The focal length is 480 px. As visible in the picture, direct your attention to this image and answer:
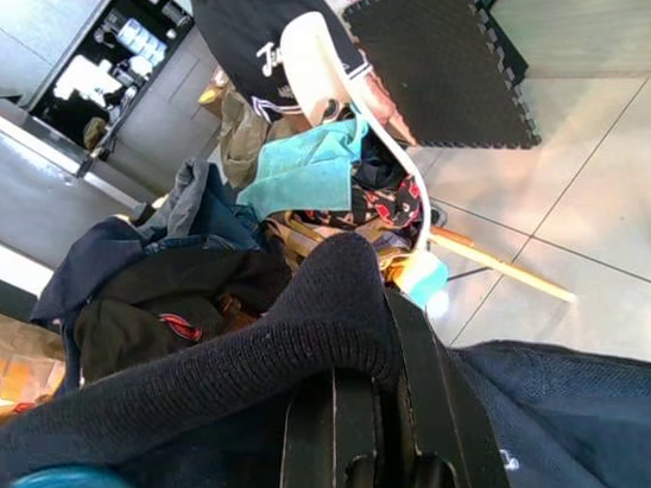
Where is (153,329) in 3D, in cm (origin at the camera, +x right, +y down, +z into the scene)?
(-23.3, 11.6, 65.1)

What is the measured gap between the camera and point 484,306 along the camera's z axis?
1.151 meters

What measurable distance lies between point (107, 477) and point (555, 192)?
3.955 feet

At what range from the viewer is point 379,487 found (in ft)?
0.217

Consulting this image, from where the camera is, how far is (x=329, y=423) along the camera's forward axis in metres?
0.066

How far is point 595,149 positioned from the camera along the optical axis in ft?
3.551

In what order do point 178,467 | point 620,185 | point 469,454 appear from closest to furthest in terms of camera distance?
1. point 469,454
2. point 178,467
3. point 620,185

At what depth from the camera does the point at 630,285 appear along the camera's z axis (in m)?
0.882

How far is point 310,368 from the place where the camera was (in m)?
0.071

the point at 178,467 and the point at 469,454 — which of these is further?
the point at 178,467

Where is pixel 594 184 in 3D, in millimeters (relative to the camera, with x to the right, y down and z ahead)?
(599, -132, 1040)

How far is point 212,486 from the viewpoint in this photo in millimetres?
94

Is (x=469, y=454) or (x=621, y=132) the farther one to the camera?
(x=621, y=132)

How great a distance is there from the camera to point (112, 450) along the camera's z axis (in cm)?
7.6

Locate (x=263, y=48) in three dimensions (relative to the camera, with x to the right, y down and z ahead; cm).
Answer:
(-16.0, -50.5, 121.6)

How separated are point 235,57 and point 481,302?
2.943 ft

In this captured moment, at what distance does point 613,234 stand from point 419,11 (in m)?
0.668

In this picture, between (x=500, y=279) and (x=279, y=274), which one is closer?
(x=279, y=274)

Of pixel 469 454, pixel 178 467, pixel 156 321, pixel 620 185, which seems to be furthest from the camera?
pixel 620 185

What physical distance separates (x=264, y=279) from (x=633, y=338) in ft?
2.193

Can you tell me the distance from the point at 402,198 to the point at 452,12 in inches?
21.23

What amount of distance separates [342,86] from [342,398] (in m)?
0.833

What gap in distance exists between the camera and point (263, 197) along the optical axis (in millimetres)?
892
